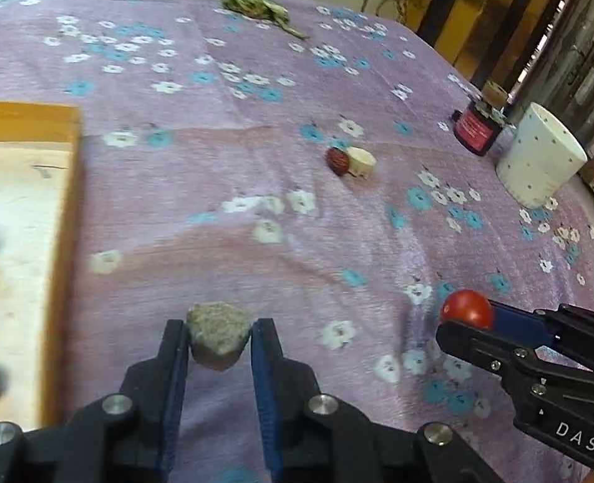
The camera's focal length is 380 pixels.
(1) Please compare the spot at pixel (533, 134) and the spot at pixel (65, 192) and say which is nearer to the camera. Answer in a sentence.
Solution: Looking at the spot at pixel (533, 134) and the spot at pixel (65, 192), what sits nearer the lens is the spot at pixel (65, 192).
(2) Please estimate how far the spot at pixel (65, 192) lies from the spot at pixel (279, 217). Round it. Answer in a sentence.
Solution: The 3D distance between the spot at pixel (65, 192) and the spot at pixel (279, 217) comes to 14 cm.
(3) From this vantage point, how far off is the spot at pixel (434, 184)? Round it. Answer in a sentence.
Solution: Looking through the camera, the spot at pixel (434, 184) is about 37 cm away.
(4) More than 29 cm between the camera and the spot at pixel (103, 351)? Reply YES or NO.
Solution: NO
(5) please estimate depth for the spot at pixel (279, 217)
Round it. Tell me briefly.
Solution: The depth of the spot at pixel (279, 217) is 26 cm.
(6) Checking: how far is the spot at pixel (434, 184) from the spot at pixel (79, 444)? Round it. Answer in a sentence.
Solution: In the real scene, the spot at pixel (434, 184) and the spot at pixel (79, 444) are separated by 38 cm, point to point.
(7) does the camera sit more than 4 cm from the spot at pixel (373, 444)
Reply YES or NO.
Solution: YES
